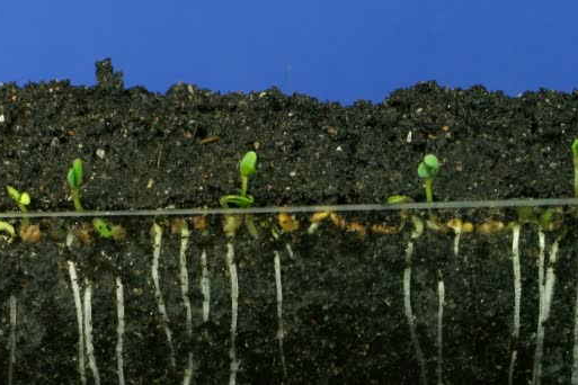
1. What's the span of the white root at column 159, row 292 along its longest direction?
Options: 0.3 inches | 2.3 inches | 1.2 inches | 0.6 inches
1.2 inches
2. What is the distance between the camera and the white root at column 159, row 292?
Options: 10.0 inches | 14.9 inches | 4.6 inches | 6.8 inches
10.0 inches
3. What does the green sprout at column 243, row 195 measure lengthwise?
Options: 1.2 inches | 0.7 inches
0.7 inches
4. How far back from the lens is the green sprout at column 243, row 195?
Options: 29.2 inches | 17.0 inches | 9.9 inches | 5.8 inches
9.9 inches
